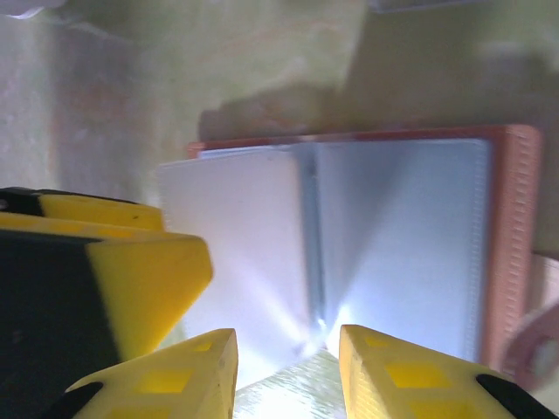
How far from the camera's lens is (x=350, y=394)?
80 mm

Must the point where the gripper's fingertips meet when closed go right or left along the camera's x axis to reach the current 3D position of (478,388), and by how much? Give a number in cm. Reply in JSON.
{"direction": "right", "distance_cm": 3.3}

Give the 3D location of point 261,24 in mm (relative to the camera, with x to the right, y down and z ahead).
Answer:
(-9, -83, 150)

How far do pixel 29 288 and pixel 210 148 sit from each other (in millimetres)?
126

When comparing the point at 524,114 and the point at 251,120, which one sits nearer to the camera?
the point at 524,114

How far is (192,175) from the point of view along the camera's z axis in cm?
12.1

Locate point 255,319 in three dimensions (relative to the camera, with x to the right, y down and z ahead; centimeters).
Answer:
(-1.0, 4.3, 13.4)

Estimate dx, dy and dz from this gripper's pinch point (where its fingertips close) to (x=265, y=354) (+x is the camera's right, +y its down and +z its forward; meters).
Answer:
(-0.008, 0.023, 0.047)

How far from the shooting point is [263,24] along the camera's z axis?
0.149 metres

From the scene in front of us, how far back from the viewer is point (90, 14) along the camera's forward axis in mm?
228

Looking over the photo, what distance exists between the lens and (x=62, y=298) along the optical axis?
0.076 m

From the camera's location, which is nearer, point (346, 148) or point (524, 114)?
point (524, 114)

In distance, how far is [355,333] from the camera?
8.4 cm

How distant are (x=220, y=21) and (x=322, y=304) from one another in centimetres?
14.2

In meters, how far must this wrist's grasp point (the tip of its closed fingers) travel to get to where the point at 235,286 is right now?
0.041

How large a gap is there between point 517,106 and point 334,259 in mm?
83

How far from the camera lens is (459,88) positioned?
11.1 cm

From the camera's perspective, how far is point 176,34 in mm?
183

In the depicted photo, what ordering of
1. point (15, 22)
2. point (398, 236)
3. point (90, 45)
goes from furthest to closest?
point (15, 22) → point (90, 45) → point (398, 236)

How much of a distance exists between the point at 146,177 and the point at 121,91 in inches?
2.35

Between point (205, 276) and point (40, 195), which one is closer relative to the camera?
point (205, 276)

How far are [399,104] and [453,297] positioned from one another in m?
0.071

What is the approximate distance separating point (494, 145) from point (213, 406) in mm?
108

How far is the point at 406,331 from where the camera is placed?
12.9 cm

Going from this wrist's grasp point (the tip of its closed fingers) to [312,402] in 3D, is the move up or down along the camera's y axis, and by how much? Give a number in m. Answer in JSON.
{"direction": "down", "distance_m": 0.071}

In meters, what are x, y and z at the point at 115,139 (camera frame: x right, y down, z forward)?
(-0.121, -0.051, 0.245)

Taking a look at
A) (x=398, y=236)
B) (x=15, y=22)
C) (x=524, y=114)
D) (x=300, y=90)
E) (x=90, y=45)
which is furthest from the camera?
(x=15, y=22)
